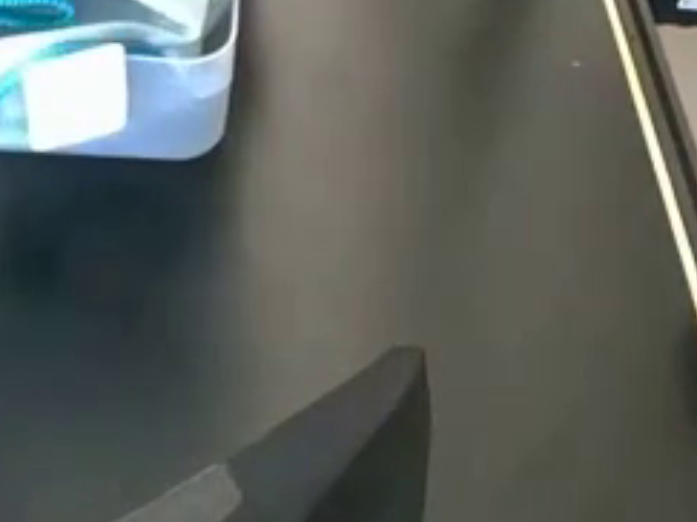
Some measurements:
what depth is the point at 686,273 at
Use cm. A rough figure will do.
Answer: It's about 41 cm away.
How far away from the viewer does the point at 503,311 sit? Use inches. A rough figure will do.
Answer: Its depth is about 15 in.
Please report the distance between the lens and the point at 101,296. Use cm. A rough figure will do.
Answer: It's roughly 38 cm from the lens.
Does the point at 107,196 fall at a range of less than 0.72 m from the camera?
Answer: yes
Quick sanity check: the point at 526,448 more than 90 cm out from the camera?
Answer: no
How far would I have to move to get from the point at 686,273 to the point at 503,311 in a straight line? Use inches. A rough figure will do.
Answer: Somewhere around 4 in.
